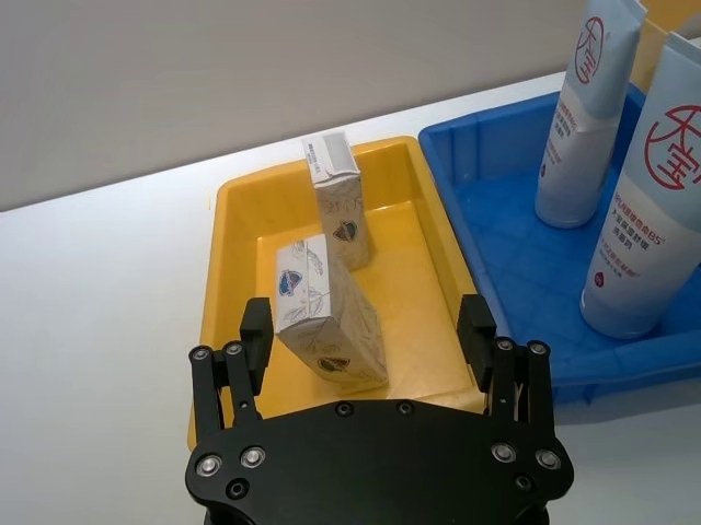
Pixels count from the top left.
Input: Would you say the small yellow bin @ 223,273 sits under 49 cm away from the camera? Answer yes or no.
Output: yes
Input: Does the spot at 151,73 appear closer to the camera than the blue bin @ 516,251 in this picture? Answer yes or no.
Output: no
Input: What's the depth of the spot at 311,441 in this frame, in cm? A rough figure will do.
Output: Approximately 11 cm.
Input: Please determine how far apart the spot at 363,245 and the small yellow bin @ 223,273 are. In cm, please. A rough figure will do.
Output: Just about 11 cm.
